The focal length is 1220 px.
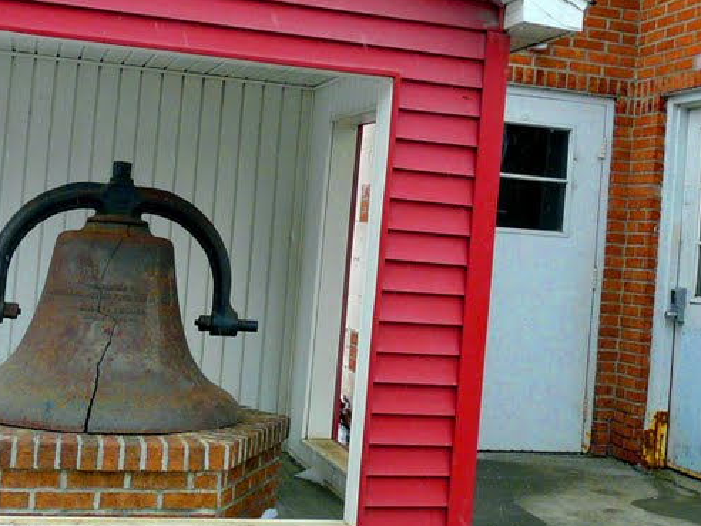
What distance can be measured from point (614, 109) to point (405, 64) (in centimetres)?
335

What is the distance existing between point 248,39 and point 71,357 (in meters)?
1.58

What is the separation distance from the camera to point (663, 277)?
758 centimetres

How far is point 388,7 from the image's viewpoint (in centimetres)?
494

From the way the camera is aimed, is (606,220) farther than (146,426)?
Yes

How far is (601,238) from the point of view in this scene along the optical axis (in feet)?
26.2

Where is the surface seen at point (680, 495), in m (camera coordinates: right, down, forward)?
(1.90, 1.34, 6.97)

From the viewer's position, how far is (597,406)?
7957 millimetres

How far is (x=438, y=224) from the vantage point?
16.5 ft

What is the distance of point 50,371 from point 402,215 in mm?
1642

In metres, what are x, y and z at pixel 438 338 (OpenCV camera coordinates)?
(0.36, 0.31, 5.04)

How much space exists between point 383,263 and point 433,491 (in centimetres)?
96

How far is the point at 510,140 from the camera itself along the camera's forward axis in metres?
7.84

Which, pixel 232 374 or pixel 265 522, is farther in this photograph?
pixel 232 374

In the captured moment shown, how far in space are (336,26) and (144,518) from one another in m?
2.13

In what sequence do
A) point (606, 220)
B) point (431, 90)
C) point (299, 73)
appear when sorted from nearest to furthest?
point (431, 90), point (299, 73), point (606, 220)

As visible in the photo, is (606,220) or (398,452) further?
(606,220)

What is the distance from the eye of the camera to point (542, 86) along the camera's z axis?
7.76 meters

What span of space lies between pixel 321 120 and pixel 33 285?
185cm

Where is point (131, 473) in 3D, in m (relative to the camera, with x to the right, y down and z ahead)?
(-0.88, 0.85, 5.11)

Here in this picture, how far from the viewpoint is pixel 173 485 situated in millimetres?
5156

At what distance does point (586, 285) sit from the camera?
795 cm

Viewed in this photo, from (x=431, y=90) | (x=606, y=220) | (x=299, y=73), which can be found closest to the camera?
(x=431, y=90)
